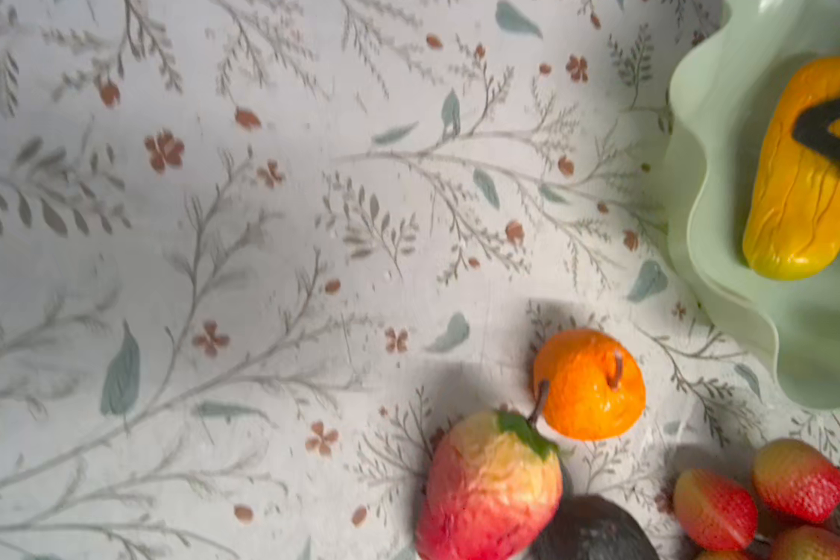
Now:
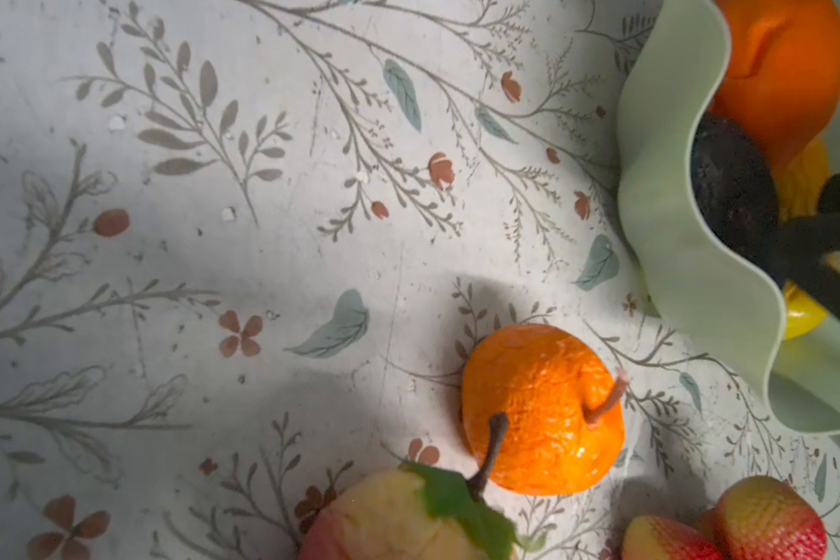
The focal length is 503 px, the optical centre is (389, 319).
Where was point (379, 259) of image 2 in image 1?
[474, 293]
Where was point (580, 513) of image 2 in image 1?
[636, 465]
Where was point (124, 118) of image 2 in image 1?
[336, 232]
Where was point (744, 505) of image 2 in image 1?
[766, 458]
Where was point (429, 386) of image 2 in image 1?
[511, 370]
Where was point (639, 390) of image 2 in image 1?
[691, 377]
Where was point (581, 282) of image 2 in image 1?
[631, 297]
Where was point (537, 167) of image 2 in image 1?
[589, 218]
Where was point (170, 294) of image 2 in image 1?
[361, 321]
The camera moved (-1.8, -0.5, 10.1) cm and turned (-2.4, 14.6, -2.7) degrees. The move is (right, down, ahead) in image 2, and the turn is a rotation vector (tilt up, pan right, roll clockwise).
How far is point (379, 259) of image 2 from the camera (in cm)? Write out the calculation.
Match in image 1: (474, 293)
Lens distortion: small
Corrected for the turn = (474, 293) rotated by (2.4, -14.6, 2.7) degrees = (347, 273)
Disparity in x = 347 - 379 = -32 px
Pixels from centre = 347 - 389 = -42 px
Depth = (focal length × move right - pixels from centre × move ahead) / disparity = (503 × (-1.8) - (-42) × 10.1) / (-32) = (-905.4 - (-424.2)) / (-32) = -481.2 / (-32) = 15.0 cm
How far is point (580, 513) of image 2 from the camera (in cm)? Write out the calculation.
Match in image 1: (636, 465)
Lens distortion: small, but non-square pixels can throw off triangulation
Estimated depth ≈ 19.8 cm
